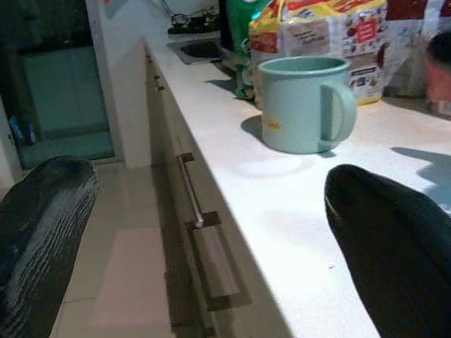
Question: Could you estimate how far the mug @ column 309, row 101 is from the camera (m)? Roughly is fine.
Answer: 0.32 meters

Question: How wide do my fingers need to spread to hold the mug @ column 309, row 101 (m)? Roughly is fine.
Answer: 0.09 meters

